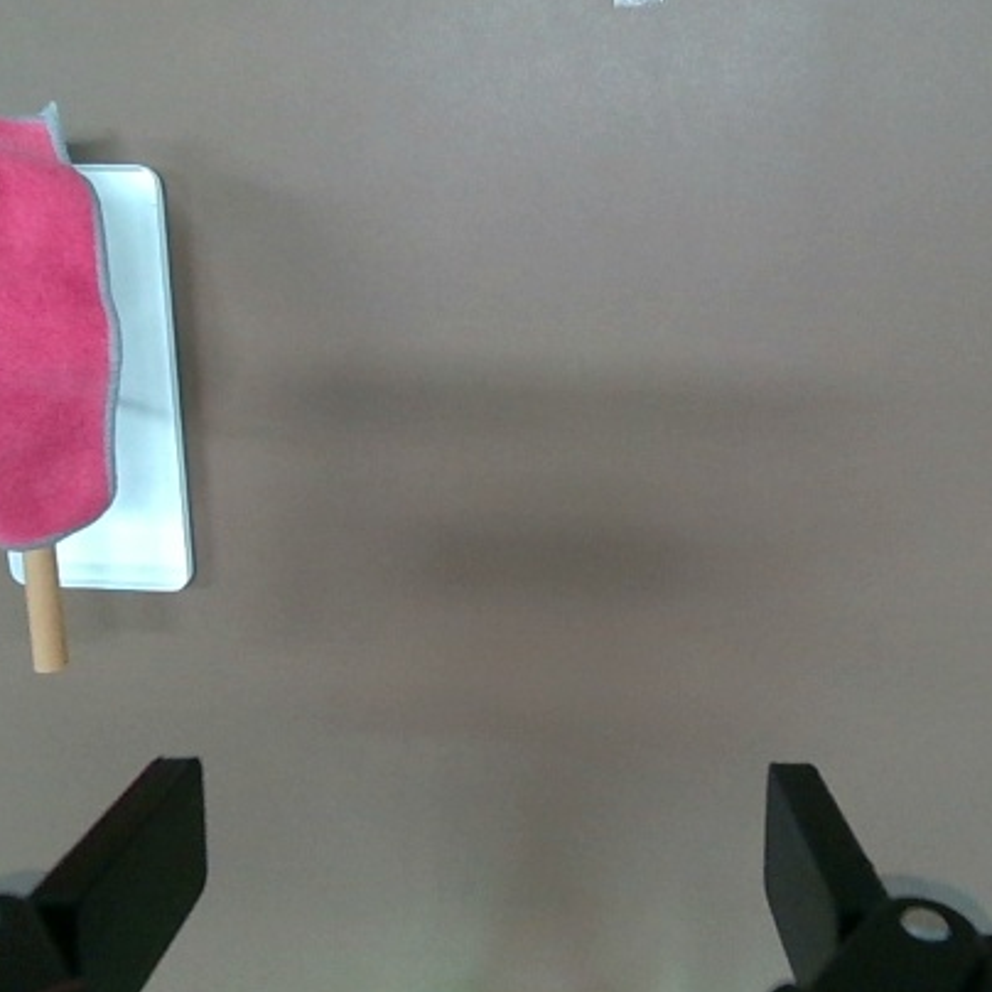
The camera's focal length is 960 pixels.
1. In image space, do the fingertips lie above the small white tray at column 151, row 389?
no
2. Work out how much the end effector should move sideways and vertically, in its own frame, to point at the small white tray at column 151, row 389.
21.0 centimetres left, 4.8 centimetres up
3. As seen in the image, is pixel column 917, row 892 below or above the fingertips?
below
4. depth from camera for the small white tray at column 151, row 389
about 52.2 centimetres
